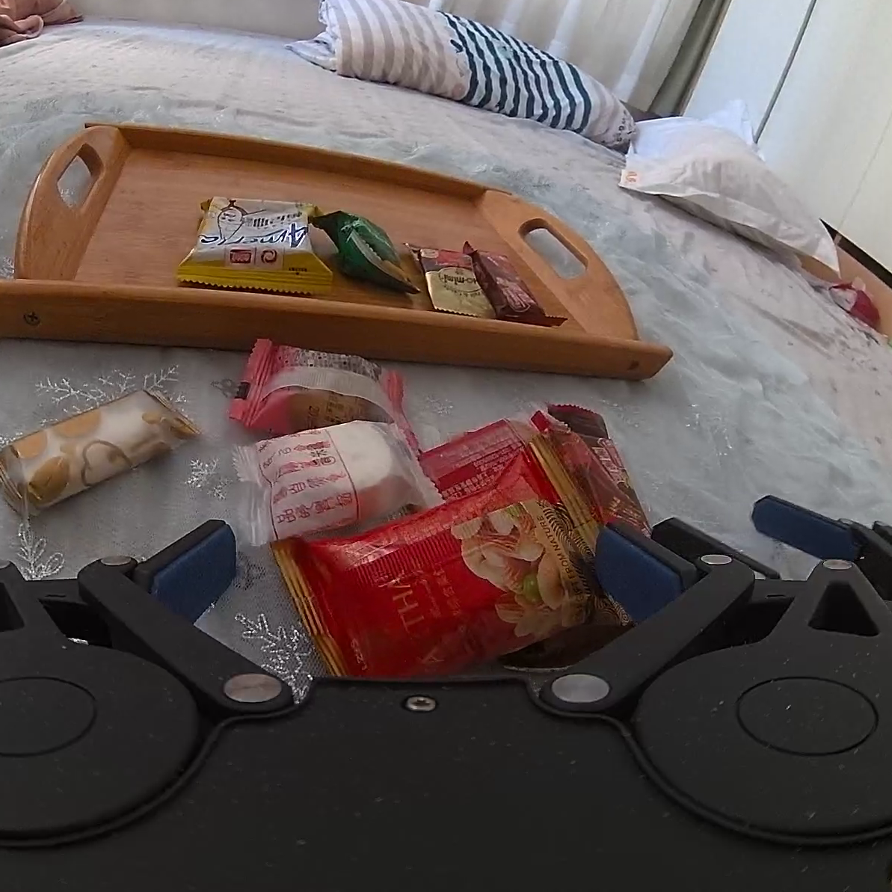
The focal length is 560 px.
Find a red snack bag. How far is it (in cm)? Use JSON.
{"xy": [292, 390], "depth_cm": 19.3}
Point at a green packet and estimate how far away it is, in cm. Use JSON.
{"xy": [367, 252], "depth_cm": 27.9}
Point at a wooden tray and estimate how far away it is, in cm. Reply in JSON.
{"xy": [96, 262], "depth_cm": 23.3}
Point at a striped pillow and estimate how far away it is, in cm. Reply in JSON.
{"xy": [375, 40], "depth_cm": 101.0}
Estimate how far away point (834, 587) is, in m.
0.07
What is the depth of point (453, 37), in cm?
113.6
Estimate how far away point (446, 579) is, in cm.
13.3
